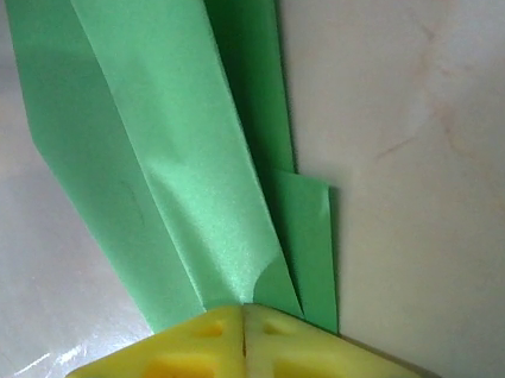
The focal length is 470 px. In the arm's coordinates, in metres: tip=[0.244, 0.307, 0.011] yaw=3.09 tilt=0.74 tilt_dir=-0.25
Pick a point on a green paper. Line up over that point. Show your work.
Green paper: pixel (134, 120)
Where the gripper would land: (251, 325)
Offset right in the picture ≈ -0.030 m
Offset up in the picture ≈ 0.039 m
Picture right, in the arm's axes = (cos(yaw), sin(yaw)) = (cos(3.09), sin(3.09)) = (-0.999, 0.052)
Picture up, in the arm's axes = (-sin(yaw), cos(yaw)) = (-0.052, -0.999)
Move = offset right × picture right + offset up × picture up = -0.030 × (-0.999, 0.052) + 0.039 × (-0.052, -0.999) = (0.028, -0.041) m
New position = tip + move = (0.244, 0.307) + (0.028, -0.041) = (0.272, 0.266) m
Length of the move = √(0.028² + (-0.041)²) = 0.050 m
Lined up before moving (within 0.02 m)? 0.050 ≥ 0.02, so no
